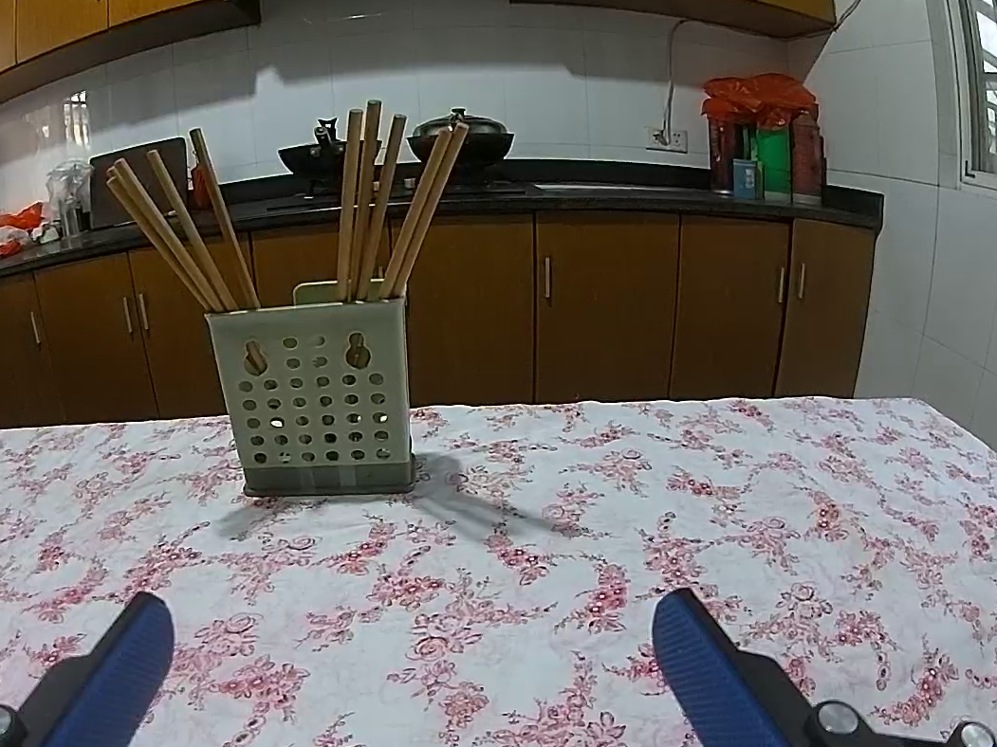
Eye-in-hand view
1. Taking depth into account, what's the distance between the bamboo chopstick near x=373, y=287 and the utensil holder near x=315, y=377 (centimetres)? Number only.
7.2
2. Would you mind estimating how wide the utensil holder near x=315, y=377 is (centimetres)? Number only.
13.0
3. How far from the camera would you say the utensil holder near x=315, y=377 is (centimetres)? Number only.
38.7
